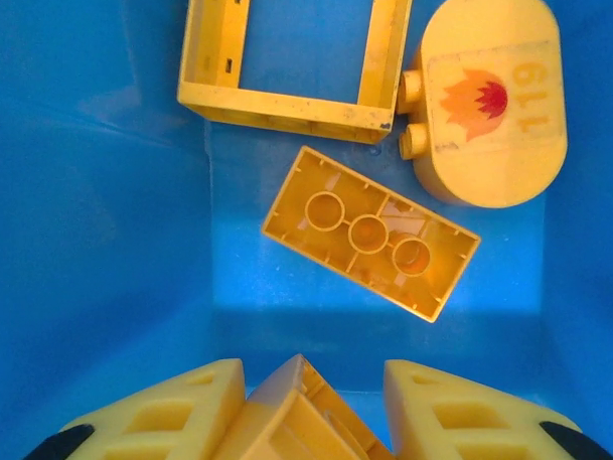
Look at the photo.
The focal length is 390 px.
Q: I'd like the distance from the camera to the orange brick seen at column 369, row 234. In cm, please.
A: roughly 12.7 cm
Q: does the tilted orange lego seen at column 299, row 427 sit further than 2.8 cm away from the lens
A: yes
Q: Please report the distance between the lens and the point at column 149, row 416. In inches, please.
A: roughly 2.8 in
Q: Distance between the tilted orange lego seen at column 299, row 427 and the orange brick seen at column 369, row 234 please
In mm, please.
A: roughly 75 mm
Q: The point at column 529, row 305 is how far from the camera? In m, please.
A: roughly 0.145 m
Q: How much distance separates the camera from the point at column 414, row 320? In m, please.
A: roughly 0.150 m
